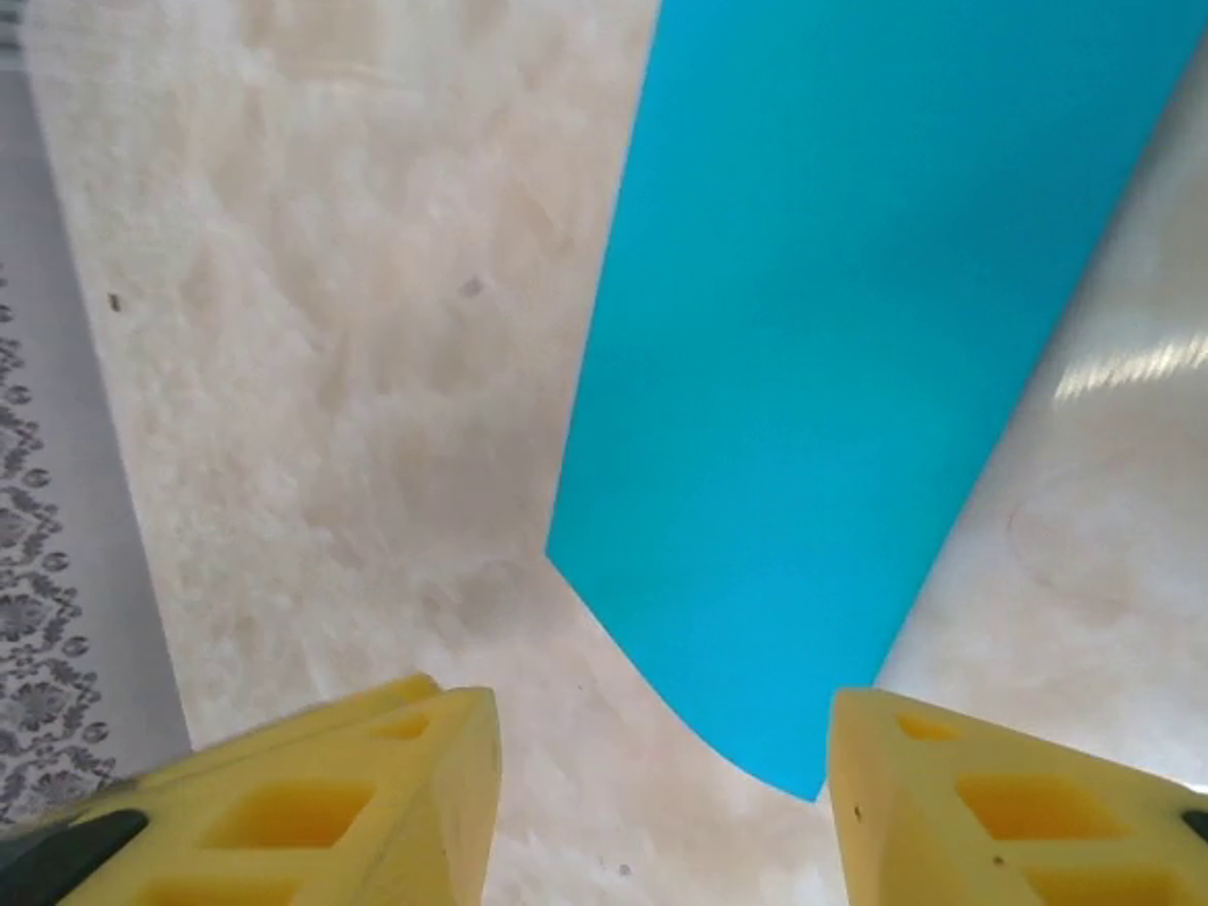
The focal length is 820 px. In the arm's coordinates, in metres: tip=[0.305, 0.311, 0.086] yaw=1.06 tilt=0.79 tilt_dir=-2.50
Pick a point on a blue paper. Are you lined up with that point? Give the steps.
Blue paper: pixel (897, 116)
Going straight down, the gripper lands at: (955, 559)
Gap right in the image ≈ -0.014 m
Gap up in the image ≈ 0.080 m
Image right, in the arm's axes = (cos(yaw), sin(yaw)) = (cos(1.06), sin(1.06)) = (0.489, 0.872)
Image up, in the arm's axes = (-sin(yaw), cos(yaw)) = (-0.872, 0.489)
Move = gap right × image right + gap up × image up = -0.014 × (0.489, 0.872) + 0.080 × (-0.872, 0.489) = (-0.077, 0.027) m
Goal = tip + move = (0.305, 0.311) + (-0.077, 0.027) = (0.228, 0.338) m
Length of the move = √((-0.077)² + 0.027²) = 0.082 m
Lined up (within 0.02 m)? 0.082 ≥ 0.02, so no
